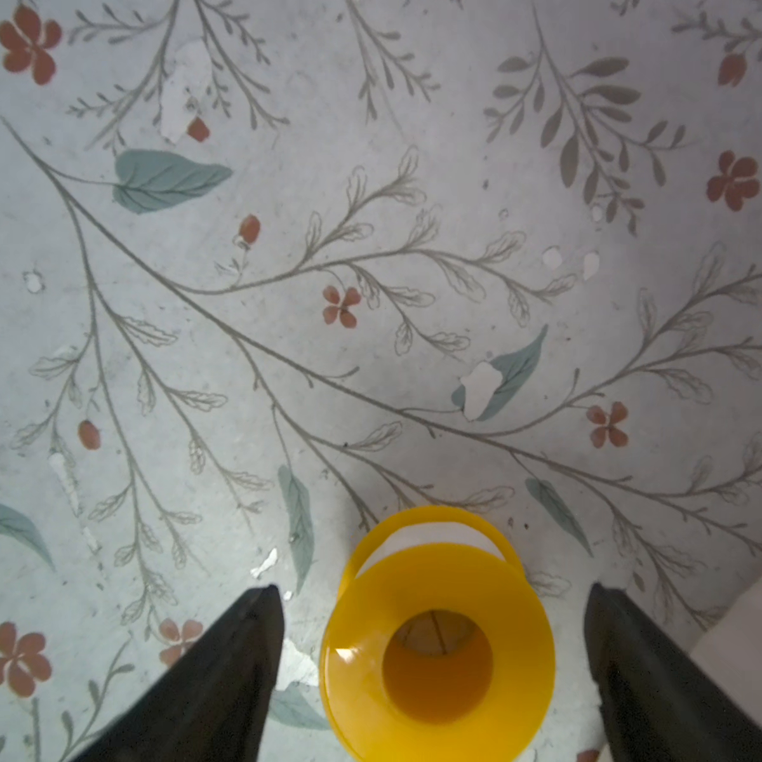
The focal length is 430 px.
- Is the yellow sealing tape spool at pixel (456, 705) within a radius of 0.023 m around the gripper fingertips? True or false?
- False.
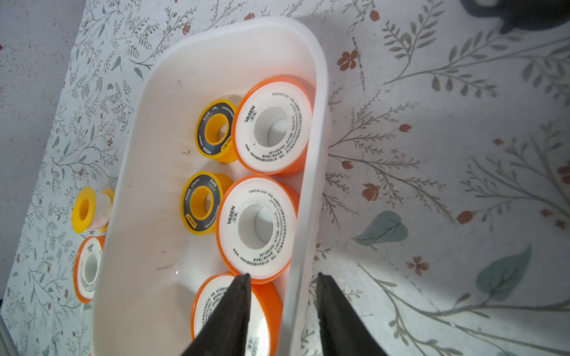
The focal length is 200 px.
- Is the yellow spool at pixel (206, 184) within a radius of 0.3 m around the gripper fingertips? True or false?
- True.
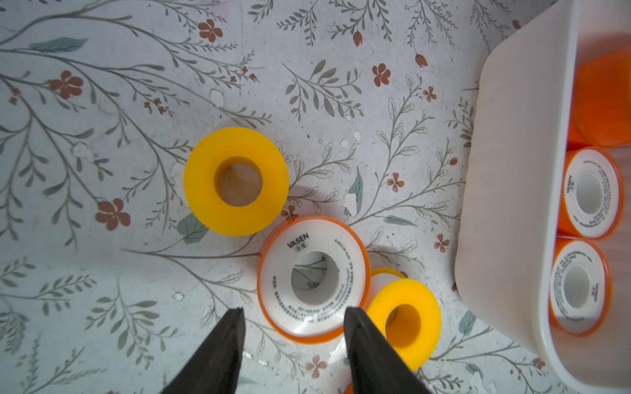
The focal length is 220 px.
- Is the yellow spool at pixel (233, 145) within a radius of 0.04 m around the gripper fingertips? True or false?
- False.
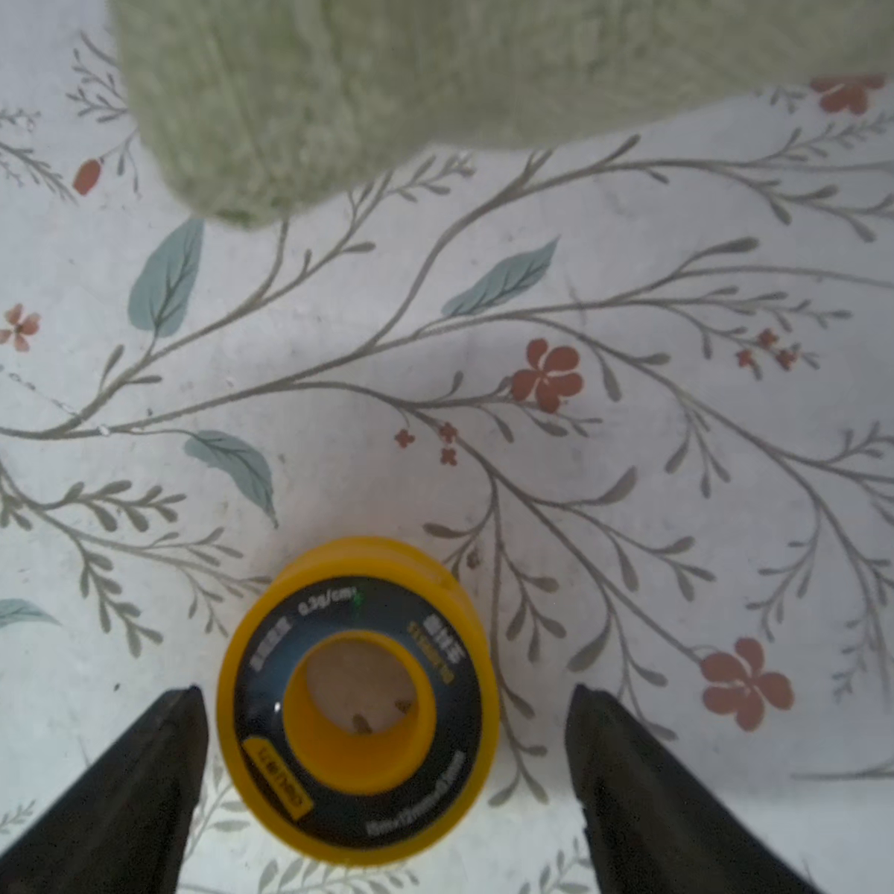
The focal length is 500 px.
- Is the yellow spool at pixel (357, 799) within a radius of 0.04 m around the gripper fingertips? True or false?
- True.
